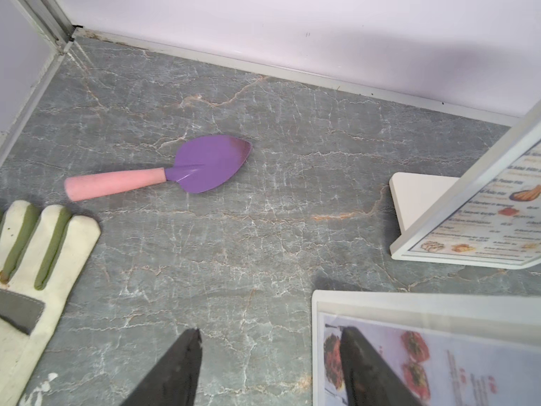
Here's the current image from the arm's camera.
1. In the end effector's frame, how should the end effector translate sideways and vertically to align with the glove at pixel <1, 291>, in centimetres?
left: 29 cm and down: 10 cm
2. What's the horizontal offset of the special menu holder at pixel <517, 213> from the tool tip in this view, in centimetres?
right: 22 cm
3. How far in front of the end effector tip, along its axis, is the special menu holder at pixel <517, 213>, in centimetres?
12 cm
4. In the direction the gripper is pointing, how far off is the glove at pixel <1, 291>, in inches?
5 in
